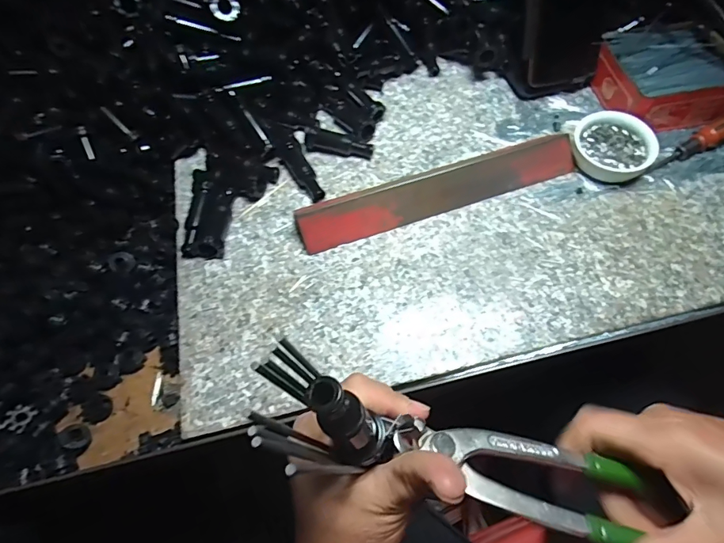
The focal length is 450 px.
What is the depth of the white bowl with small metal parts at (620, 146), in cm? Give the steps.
Endpoints: (571, 146), (659, 146)
Real span ≈ 8.2 cm
Apparent span = 659 - 571 = 88 px
Distance from the camera = focal length · real span / apparent span = 450 · 8.2 / 88 = 41.9 cm
